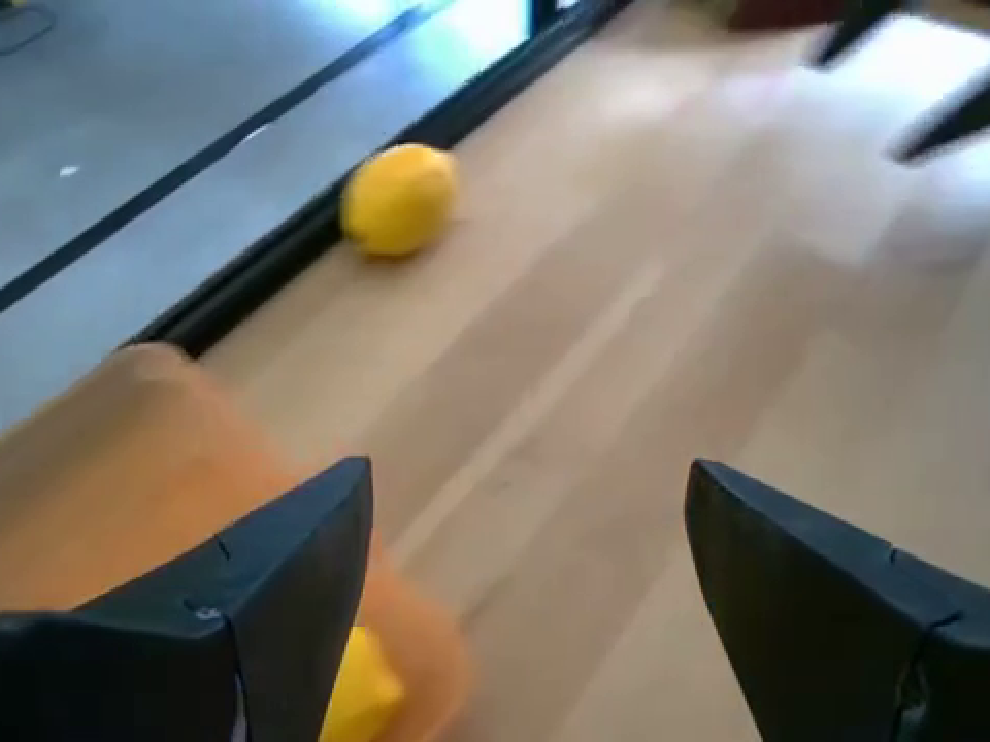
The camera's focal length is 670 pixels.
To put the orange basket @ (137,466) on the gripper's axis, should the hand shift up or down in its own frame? Down.
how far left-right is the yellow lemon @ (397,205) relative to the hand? 4.9 cm left.
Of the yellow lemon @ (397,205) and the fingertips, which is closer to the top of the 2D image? The yellow lemon @ (397,205).
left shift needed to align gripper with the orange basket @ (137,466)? Yes.
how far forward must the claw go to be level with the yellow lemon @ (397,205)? 26.0 cm.
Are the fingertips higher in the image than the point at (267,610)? Yes.
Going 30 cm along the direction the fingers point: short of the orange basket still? No.
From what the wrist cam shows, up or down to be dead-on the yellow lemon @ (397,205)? Up.
